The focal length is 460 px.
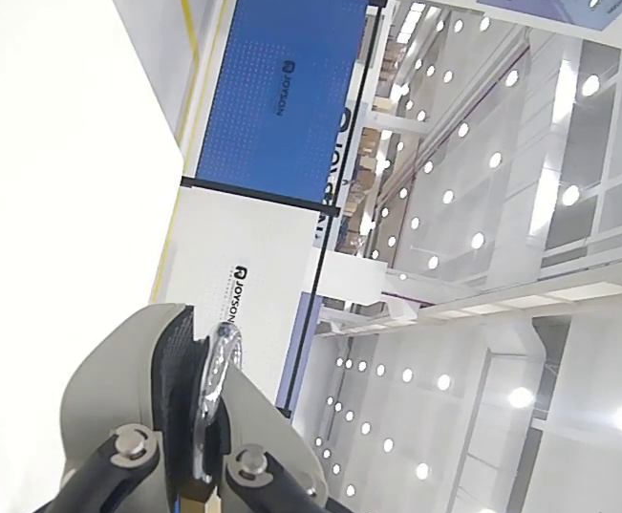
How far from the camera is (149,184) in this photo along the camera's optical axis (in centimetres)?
56.5

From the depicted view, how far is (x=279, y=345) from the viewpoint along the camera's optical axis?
3.10 meters

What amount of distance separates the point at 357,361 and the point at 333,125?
4893 mm

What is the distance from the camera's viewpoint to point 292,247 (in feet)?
10.56

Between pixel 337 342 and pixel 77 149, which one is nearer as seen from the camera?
pixel 77 149

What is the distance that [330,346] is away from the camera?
753.5 centimetres

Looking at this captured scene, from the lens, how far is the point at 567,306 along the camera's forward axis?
18.300ft

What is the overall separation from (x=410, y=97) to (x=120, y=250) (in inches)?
282.00

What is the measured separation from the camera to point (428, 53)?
716.7 cm

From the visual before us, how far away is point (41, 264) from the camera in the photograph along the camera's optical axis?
0.33 meters

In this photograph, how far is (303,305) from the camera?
3176 millimetres

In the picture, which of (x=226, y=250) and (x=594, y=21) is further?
(x=594, y=21)

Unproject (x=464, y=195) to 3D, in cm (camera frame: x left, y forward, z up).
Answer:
(-195.7, 676.2, 75.2)

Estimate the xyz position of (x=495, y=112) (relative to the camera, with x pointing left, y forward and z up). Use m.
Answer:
(-2.244, 6.687, 1.750)

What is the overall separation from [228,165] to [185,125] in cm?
38.8

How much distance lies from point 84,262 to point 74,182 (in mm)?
86

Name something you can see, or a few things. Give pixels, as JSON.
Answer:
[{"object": "silver shackle", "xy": [216, 379]}]

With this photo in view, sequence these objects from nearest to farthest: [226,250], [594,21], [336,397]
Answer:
[226,250] < [594,21] < [336,397]
